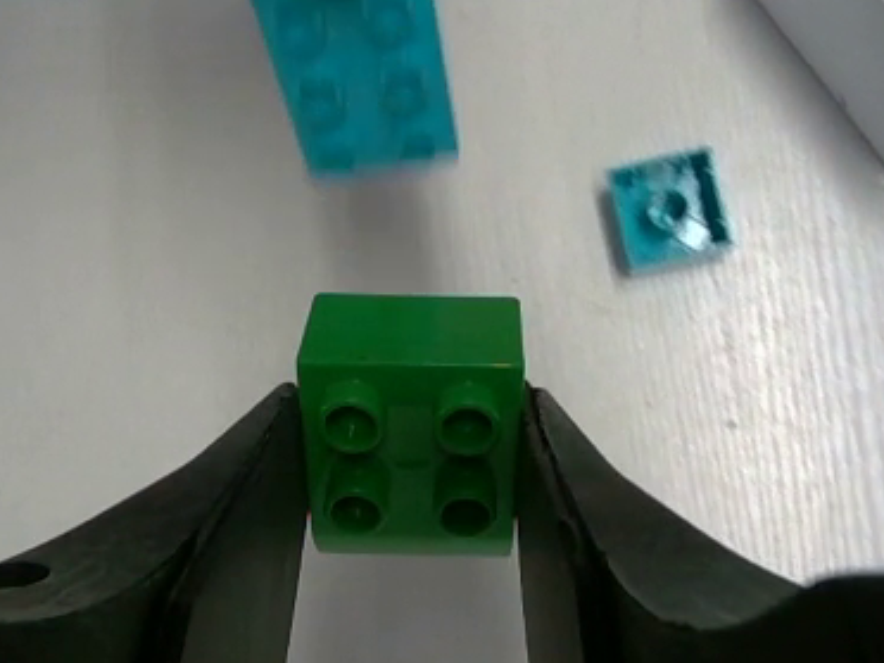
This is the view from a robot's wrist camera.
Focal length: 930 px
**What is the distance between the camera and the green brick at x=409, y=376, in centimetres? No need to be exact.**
about 13cm

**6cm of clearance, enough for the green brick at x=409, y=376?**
yes

